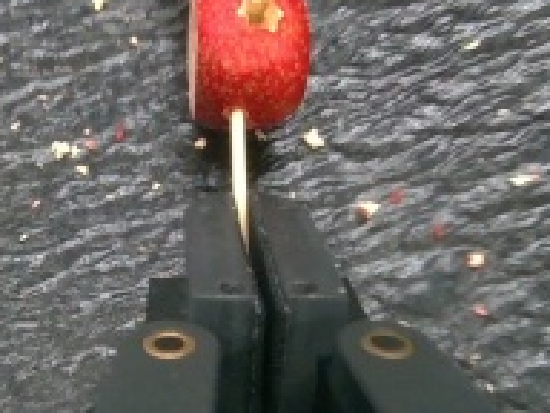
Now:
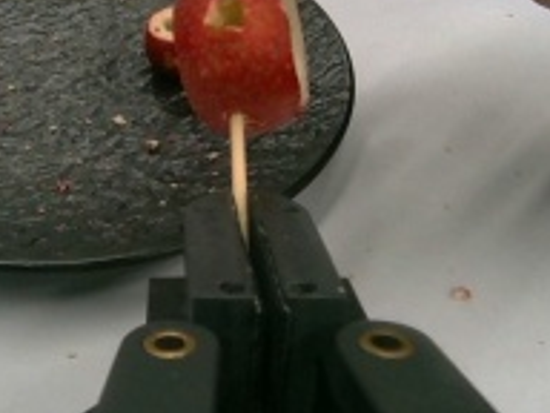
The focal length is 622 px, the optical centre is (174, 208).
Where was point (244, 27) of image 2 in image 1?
moved
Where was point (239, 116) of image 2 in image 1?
moved
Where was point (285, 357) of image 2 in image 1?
on the gripper
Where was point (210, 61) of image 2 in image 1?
moved
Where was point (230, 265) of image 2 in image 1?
on the gripper
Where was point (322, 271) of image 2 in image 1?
on the gripper
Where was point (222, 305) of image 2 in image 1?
on the gripper
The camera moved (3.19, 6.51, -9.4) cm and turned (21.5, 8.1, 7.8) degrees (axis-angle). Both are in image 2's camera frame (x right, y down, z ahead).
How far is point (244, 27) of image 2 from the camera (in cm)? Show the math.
Same point in image 1: it moved, so can't triangulate
Depth ≈ 10.9 cm
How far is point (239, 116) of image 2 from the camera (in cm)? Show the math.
Same point in image 1: it moved, so can't triangulate
Depth ≈ 10.6 cm
